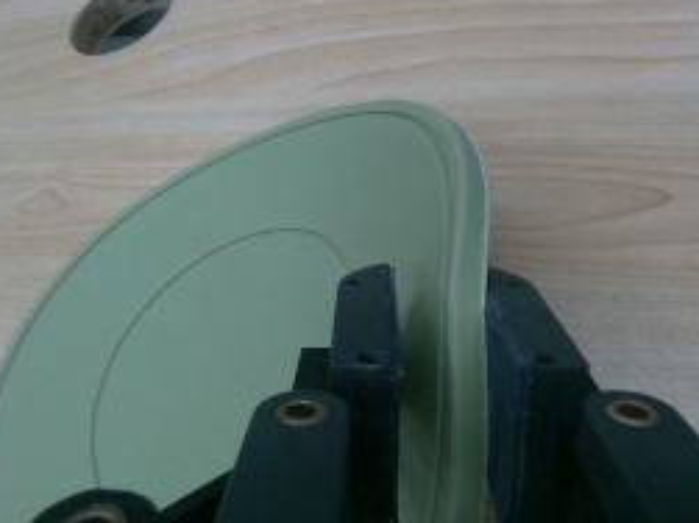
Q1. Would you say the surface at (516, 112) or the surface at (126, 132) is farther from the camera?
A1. surface at (126, 132)

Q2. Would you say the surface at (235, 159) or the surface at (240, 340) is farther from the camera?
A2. surface at (235, 159)

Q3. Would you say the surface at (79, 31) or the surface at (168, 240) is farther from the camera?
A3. surface at (79, 31)

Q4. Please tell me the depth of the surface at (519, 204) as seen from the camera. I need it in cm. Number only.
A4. 16.1

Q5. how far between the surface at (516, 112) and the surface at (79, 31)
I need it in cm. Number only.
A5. 20.2

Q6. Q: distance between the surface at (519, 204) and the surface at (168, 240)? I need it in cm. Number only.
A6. 10.3

